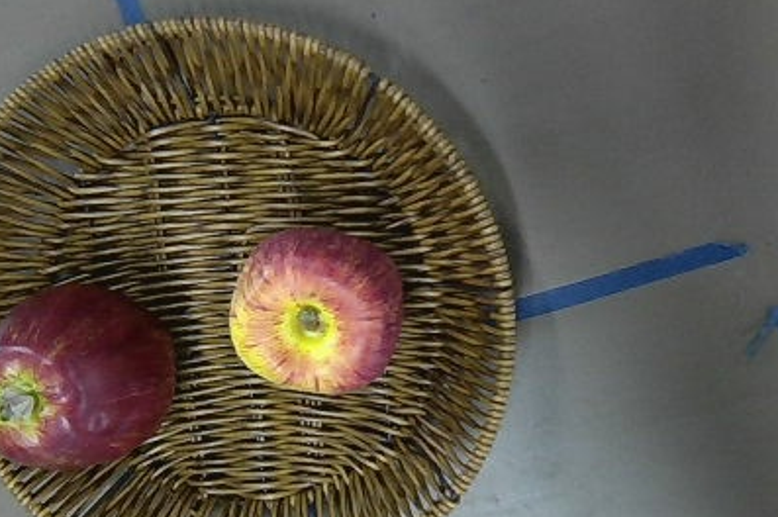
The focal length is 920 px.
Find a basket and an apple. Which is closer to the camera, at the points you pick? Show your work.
Basket: at (173, 141), depth ≈ 41.6 cm
Apple: at (318, 298), depth ≈ 36.4 cm
Depths: 36.4 < 41.6
Closer to the camera: apple
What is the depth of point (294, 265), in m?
0.36
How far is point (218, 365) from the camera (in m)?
0.44
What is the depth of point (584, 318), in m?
0.42
